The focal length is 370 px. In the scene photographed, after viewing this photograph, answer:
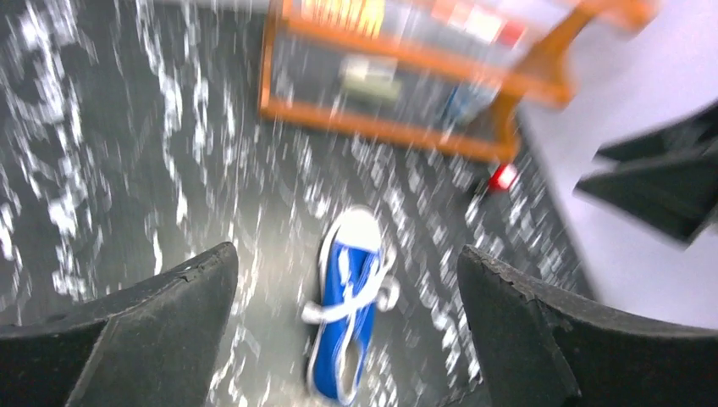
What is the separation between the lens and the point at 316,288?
1.676 ft

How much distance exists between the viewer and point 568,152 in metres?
0.766

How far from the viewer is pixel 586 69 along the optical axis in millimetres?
711

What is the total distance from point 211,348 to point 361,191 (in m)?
0.480

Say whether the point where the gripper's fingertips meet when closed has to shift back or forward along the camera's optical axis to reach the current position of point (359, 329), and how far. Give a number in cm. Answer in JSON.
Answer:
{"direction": "forward", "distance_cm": 31.0}

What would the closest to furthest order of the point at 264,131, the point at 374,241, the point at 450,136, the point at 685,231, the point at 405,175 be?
the point at 685,231, the point at 374,241, the point at 264,131, the point at 405,175, the point at 450,136

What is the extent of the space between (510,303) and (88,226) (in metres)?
0.485

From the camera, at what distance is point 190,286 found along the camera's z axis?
10.6cm

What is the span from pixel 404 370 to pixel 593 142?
57.8 cm

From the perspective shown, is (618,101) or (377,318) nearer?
(377,318)

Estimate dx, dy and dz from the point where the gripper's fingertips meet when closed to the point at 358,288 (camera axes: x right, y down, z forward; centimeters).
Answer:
(1.0, 8.7, 32.3)

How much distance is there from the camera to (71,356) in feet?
0.204

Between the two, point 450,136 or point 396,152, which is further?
point 450,136

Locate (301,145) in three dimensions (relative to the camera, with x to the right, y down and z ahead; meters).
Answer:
(-0.081, -0.097, 0.576)

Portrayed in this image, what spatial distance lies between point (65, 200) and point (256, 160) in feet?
0.774

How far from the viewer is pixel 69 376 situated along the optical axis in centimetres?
6.2

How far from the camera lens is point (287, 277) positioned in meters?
0.500

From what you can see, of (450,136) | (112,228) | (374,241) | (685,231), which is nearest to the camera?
(685,231)

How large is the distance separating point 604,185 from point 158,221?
1.564ft

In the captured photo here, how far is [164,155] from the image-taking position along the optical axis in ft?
1.605

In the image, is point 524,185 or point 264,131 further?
point 524,185

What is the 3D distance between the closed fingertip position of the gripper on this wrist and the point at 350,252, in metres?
0.352

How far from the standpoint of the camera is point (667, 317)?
660mm

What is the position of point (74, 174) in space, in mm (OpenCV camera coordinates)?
(-338, -40, 441)

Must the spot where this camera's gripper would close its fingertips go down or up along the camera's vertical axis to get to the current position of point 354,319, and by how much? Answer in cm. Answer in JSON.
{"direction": "down", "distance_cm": 12.1}

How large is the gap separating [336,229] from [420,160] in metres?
0.222

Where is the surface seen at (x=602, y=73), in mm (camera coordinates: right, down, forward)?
(475, -254, 688)
